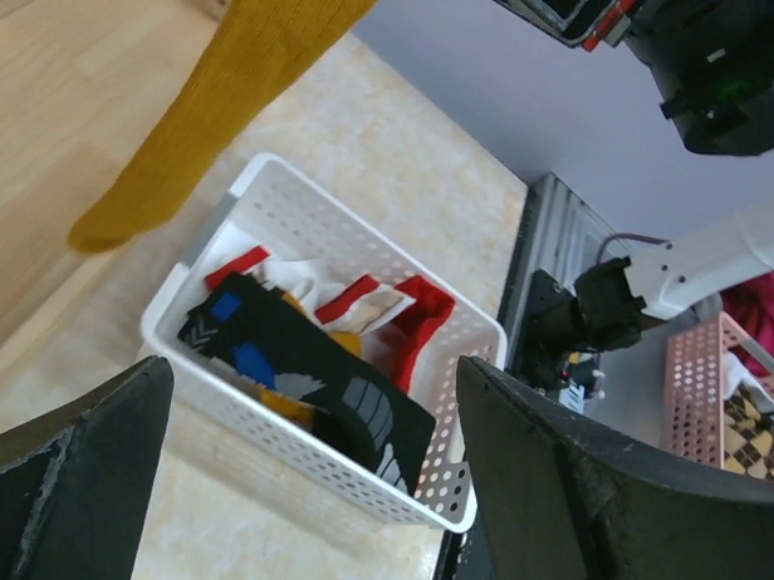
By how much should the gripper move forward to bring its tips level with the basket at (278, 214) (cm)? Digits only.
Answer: 31.3
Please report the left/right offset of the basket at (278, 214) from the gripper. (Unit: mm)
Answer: 32 left
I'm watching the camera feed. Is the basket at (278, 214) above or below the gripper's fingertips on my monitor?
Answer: above
